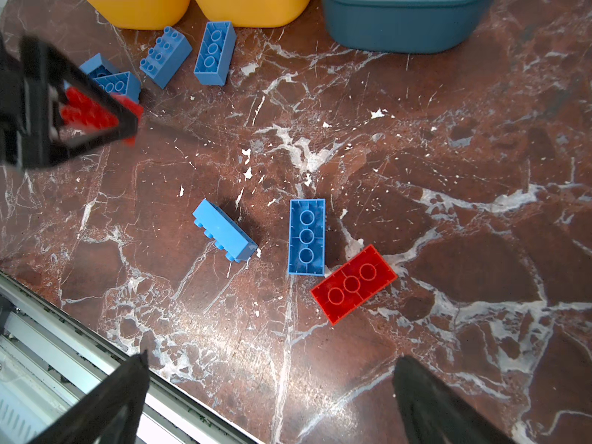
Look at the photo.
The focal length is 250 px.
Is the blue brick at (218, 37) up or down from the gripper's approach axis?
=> up
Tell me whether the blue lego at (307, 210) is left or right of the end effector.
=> right
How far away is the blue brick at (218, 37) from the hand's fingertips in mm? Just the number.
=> 325
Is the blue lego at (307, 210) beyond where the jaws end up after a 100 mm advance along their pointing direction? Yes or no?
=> Yes
